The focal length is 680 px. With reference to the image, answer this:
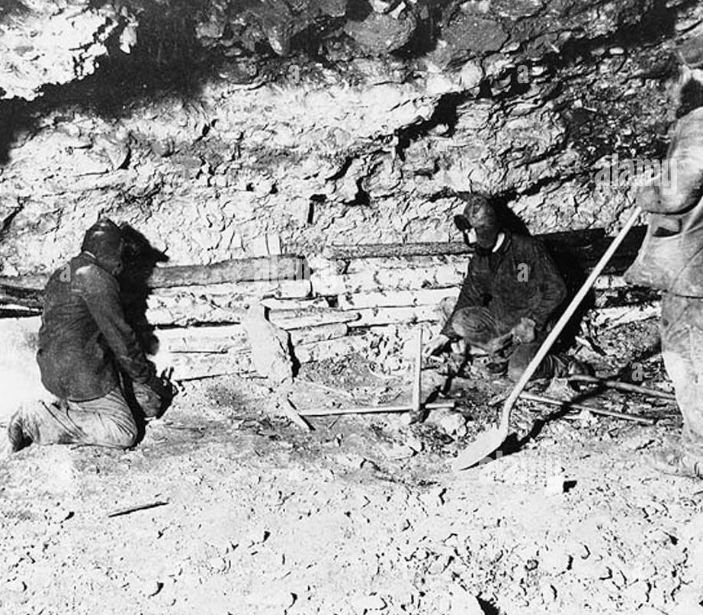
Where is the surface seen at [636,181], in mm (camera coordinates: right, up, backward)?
(2522, 1117, -6328)

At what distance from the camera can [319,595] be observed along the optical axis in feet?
10.5

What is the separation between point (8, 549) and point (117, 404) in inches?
50.0

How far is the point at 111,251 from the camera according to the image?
15.6ft

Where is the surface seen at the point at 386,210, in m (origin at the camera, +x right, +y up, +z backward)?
(0.30, 0.86, -6.08)

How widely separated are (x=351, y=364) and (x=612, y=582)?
2784 mm

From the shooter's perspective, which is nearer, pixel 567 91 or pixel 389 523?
pixel 389 523

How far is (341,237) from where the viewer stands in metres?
6.06

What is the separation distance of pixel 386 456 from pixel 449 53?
2.88 m

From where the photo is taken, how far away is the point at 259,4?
4.40m

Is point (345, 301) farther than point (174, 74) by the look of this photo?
Yes

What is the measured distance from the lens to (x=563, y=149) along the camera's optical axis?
6013 mm

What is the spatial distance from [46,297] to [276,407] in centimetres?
182

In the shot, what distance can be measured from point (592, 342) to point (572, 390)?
0.96 m

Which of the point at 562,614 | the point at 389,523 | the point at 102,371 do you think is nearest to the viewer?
the point at 562,614

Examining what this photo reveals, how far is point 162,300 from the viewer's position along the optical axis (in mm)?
5454

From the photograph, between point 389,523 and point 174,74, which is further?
point 174,74

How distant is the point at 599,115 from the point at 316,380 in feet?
10.4

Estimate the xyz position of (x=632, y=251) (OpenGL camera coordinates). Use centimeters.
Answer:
(247, 49, -628)

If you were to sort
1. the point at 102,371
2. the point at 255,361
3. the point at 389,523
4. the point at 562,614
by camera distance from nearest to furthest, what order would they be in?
the point at 562,614, the point at 389,523, the point at 102,371, the point at 255,361

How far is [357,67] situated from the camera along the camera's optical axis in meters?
5.06

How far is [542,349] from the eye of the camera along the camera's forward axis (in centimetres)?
429

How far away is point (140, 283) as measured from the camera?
17.8 feet
